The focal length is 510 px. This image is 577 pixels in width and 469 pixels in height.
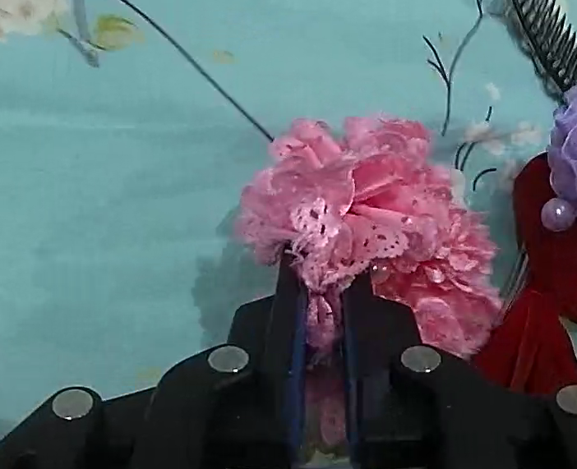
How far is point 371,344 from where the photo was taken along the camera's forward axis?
0.09 meters

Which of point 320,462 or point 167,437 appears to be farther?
point 320,462

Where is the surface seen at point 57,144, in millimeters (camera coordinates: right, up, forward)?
(-76, 26, 152)

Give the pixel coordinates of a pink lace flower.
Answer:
(371,216)

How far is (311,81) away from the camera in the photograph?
0.18m

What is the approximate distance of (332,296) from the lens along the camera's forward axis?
0.359ft

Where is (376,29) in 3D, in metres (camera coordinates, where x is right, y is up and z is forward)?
(0.036, 0.083, 0.193)

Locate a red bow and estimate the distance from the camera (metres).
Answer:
[560, 290], 0.179 metres

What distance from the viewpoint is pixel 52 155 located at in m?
0.15

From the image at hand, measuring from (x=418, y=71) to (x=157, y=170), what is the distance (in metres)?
0.11

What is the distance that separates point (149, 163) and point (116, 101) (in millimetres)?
25

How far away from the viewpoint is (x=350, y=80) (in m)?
0.19

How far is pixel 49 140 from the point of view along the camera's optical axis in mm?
151

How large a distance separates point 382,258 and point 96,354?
90 millimetres

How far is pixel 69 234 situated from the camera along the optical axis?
14.9 centimetres

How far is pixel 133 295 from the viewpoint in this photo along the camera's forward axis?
153 millimetres

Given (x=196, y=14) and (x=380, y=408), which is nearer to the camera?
(x=380, y=408)

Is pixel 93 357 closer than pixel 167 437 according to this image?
No

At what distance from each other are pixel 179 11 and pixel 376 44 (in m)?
0.08
